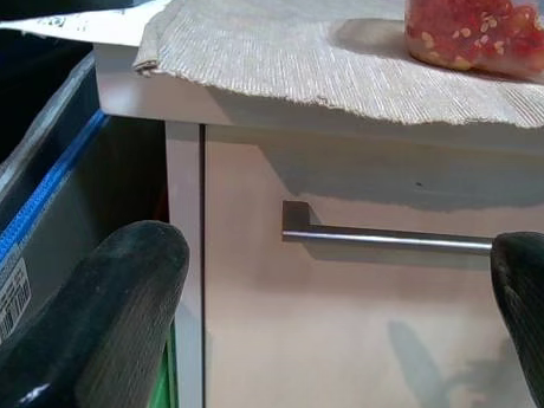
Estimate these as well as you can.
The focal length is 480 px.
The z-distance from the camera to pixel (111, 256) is 8.0 cm.
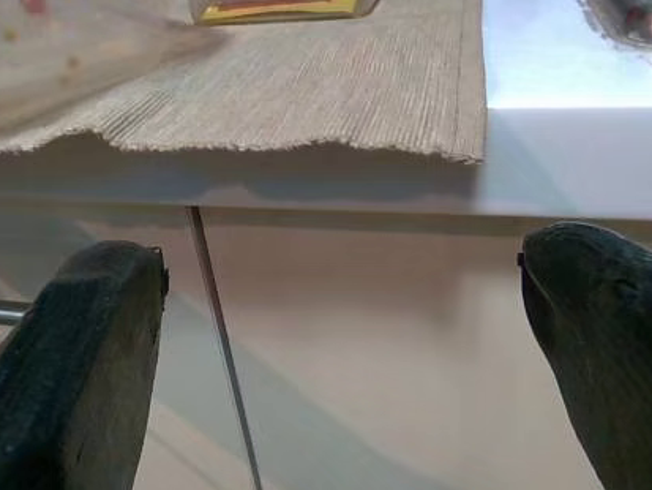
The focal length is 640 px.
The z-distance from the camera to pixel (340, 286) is 24.9 cm.
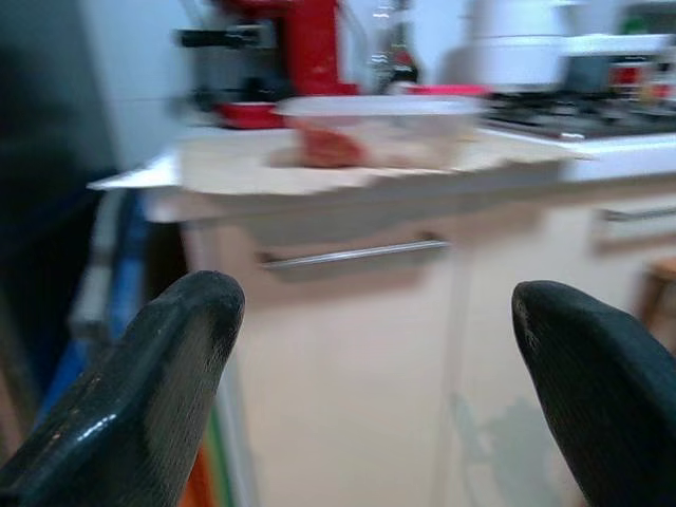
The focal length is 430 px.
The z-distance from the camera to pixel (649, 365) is 6.3 cm.
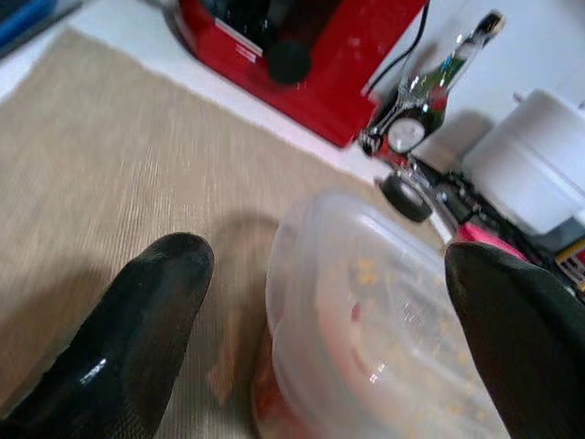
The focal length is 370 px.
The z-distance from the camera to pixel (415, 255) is 19.9 cm.
